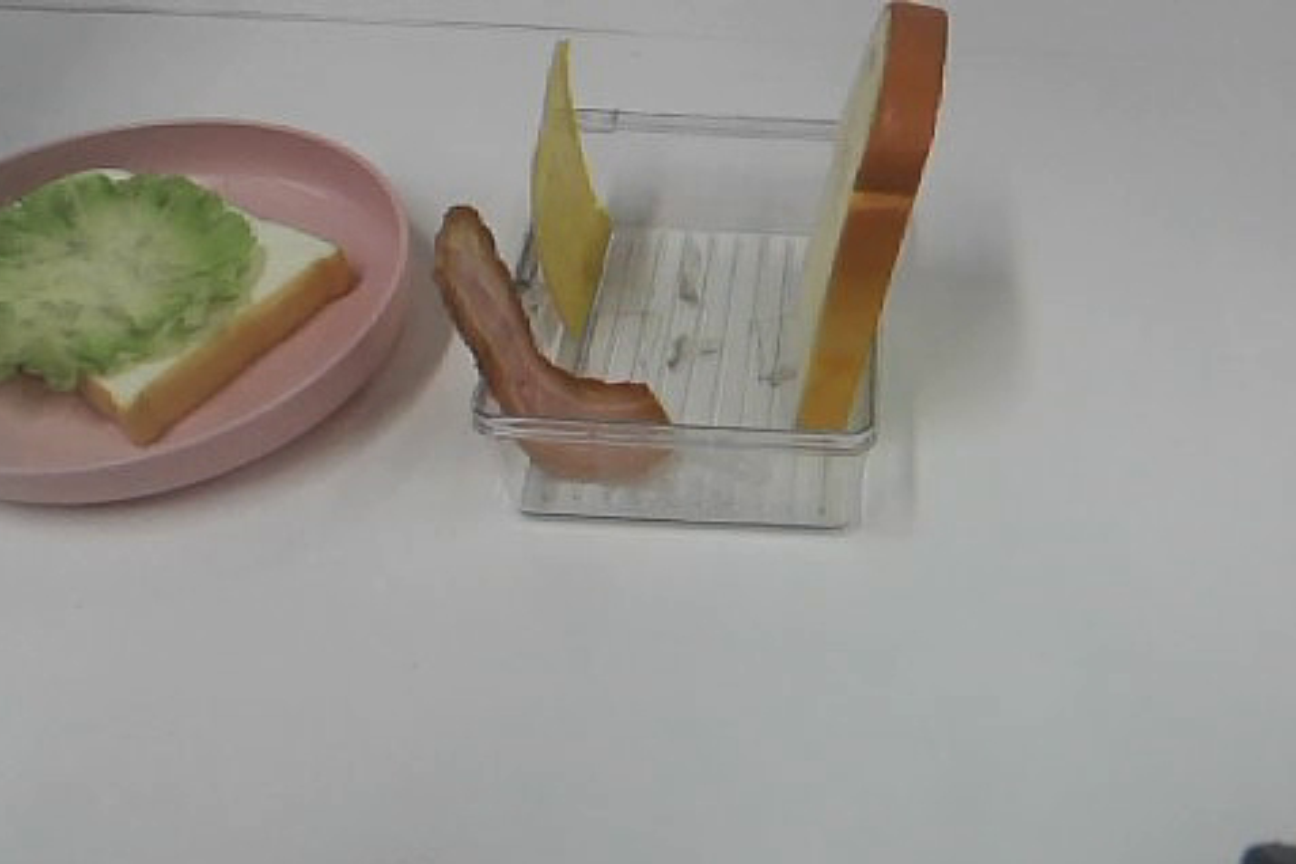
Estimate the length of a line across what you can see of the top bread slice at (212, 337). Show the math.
True size ~ 10.6 cm
Edges: (127, 430), (308, 234)
Size in pixels = sqrt((308 - 127)**2 + (430 - 234)**2) = 267 px
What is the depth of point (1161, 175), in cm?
61.6
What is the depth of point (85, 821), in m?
0.40
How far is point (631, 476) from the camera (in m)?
0.46
